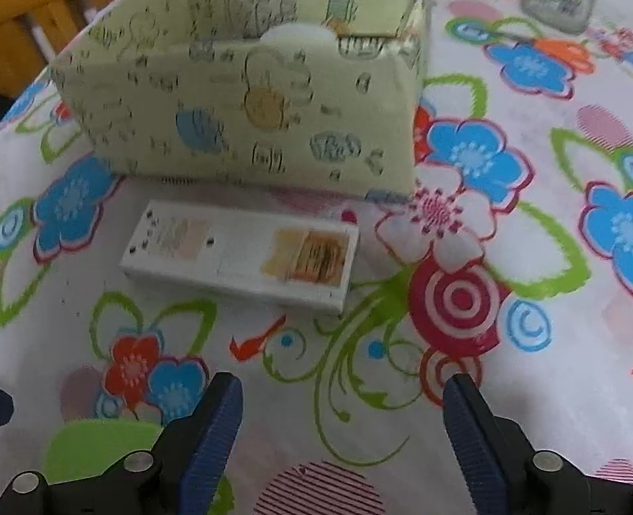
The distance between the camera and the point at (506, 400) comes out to sixteen centimetres.
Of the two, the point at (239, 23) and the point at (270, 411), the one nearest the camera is the point at (270, 411).
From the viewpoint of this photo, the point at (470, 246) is twenty centimetres away.
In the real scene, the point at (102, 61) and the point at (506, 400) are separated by twenty-five centimetres, point to point.
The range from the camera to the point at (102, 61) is sixteen centimetres.
